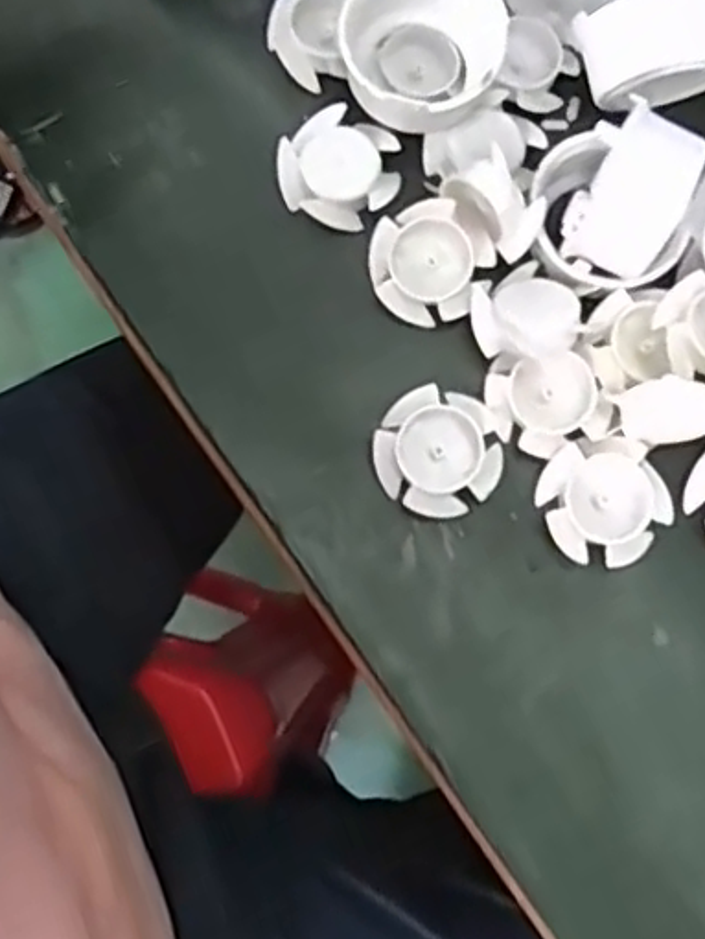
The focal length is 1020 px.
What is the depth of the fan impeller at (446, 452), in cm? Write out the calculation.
Endpoints: (434, 384), (434, 520)
True span ≈ 4.4 cm
Span in the image = 520 − 384 = 136 px
Depth = focal length × true span ÷ span in the image = 1020 × 4.4 ÷ 136 = 33.0 cm
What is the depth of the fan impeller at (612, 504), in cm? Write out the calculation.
Endpoints: (535, 504), (673, 504)
True span ≈ 4.5 cm
Span in the image = 673 − 535 = 138 px
Depth = focal length × true span ÷ span in the image = 1020 × 4.5 ÷ 138 = 33.3 cm
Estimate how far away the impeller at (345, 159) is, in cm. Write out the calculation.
Endpoints: (338, 102), (338, 232)
True span ≈ 4.5 cm
Span in the image = 232 − 102 = 130 px
Depth = focal length × true span ÷ span in the image = 1020 × 4.5 ÷ 130 = 35.3 cm
